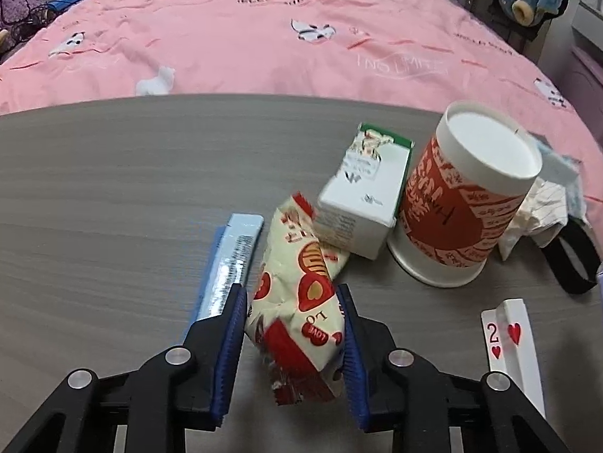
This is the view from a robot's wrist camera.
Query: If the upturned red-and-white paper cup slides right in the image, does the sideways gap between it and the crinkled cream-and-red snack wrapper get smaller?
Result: No
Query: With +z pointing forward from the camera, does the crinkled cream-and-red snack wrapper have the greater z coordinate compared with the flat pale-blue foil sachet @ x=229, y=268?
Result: No
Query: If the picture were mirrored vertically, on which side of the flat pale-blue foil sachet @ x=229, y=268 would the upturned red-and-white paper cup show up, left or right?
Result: Right
